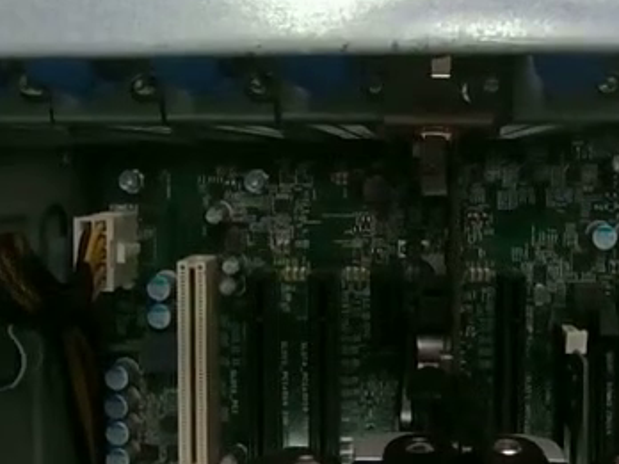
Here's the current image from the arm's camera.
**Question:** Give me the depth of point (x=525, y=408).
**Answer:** 22.9 cm

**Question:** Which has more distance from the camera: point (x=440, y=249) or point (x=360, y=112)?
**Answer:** Point (x=440, y=249)

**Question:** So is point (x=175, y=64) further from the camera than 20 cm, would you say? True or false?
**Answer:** False

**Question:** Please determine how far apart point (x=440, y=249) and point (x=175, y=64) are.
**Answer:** 13.6 cm

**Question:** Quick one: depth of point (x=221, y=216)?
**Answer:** 23.4 cm

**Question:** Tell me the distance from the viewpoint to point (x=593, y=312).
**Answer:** 21.6 cm

